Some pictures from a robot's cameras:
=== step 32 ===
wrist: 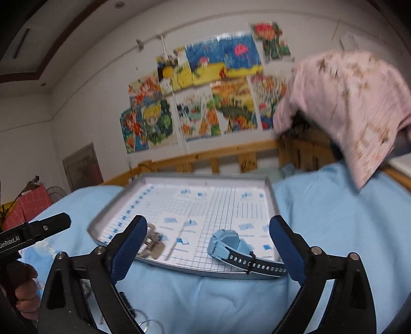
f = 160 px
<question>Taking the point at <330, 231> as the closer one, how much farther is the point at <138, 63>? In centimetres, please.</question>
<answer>83 centimetres</answer>
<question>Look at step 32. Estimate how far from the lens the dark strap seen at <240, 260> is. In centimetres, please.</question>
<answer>16 centimetres</answer>
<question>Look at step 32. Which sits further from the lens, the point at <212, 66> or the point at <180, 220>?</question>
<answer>the point at <212, 66></answer>
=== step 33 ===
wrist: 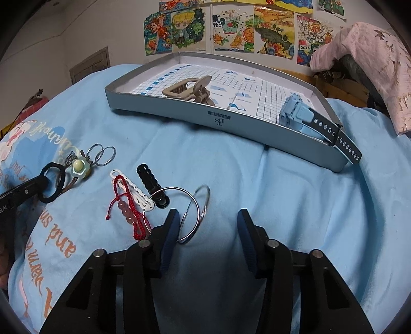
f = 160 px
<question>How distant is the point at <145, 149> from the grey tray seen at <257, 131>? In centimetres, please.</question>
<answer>12 centimetres</answer>
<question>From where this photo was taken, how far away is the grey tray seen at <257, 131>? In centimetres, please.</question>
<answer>15 centimetres</answer>
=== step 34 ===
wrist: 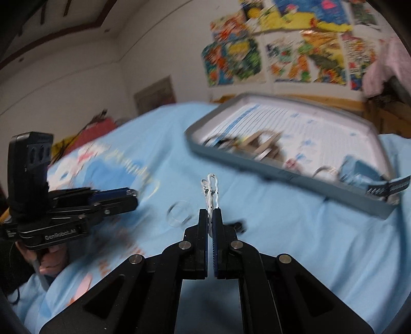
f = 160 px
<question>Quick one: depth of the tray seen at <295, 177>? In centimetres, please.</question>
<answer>16 centimetres</answer>
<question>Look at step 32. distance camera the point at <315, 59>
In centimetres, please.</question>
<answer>31 centimetres</answer>
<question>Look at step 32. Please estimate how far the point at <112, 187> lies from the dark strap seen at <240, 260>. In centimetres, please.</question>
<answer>42 centimetres</answer>
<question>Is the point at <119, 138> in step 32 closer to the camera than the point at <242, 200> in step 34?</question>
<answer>no</answer>
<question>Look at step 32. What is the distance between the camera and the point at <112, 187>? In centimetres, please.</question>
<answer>42 centimetres</answer>
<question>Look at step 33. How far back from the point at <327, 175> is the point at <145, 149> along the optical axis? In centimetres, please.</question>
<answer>4 centimetres</answer>
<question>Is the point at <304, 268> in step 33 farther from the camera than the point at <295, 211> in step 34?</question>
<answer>no</answer>
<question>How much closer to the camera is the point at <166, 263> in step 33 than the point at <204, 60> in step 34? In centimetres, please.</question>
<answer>100 centimetres</answer>
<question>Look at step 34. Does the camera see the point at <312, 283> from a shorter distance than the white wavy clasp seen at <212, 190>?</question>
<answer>yes</answer>
